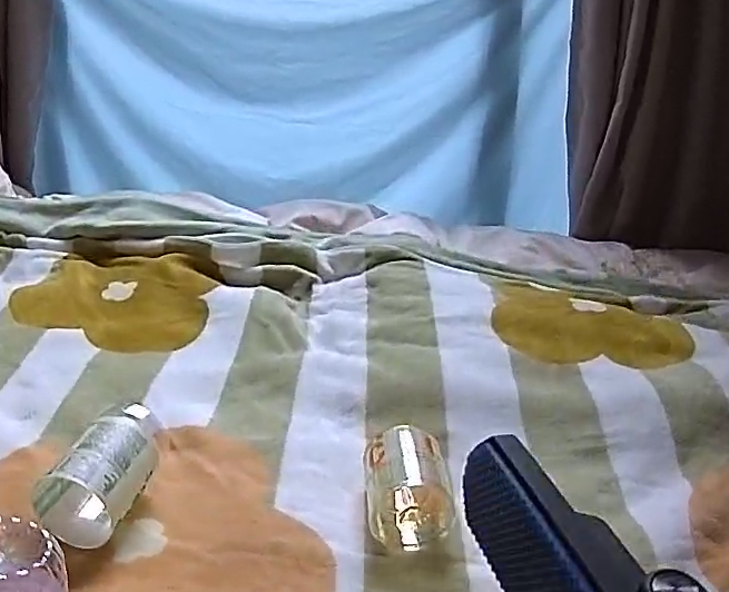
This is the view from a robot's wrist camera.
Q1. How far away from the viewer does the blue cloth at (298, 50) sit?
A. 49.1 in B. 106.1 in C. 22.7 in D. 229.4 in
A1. A

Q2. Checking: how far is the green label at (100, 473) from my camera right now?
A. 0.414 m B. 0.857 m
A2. A

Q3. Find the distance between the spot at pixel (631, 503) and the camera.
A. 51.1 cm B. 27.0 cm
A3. A

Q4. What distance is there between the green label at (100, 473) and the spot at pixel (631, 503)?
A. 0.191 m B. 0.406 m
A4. B

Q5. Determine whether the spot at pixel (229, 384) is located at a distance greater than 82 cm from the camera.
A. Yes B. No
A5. B

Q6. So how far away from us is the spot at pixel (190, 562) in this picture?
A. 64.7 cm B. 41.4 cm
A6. B

